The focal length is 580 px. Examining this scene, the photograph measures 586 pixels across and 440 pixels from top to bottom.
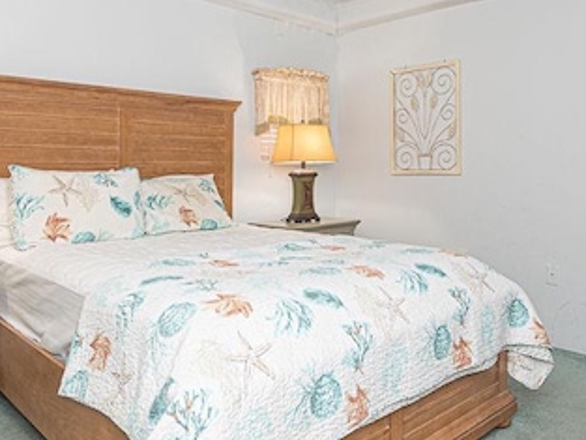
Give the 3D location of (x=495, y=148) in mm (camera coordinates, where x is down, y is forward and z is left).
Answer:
(-484, 3794, -1365)

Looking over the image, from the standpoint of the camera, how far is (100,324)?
192 centimetres

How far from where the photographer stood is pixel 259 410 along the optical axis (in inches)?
61.3

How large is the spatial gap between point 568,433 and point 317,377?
1419 mm

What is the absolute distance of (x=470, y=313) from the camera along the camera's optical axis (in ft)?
7.37

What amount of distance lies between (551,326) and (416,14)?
2388mm

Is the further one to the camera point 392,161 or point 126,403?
point 392,161

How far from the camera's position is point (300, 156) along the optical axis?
4.07 metres

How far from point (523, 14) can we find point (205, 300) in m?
2.98

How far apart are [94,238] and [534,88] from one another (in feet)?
9.07

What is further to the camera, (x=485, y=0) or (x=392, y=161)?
(x=392, y=161)

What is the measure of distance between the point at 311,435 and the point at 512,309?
3.92ft

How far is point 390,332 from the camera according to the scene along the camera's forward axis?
194 cm

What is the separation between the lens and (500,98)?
12.3ft

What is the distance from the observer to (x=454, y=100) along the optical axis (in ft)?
13.2

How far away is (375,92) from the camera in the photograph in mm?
4561

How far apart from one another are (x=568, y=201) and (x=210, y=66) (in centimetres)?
254

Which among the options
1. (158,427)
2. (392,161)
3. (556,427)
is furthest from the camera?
(392,161)

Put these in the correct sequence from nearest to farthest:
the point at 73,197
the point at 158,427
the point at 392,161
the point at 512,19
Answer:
the point at 158,427, the point at 73,197, the point at 512,19, the point at 392,161

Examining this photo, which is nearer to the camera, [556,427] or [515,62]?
[556,427]

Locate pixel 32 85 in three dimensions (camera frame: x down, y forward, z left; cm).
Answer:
(-75, 320, 143)

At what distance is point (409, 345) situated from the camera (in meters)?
1.99

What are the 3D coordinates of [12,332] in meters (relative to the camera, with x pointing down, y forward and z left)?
(0.47, 2.59, 1.20)
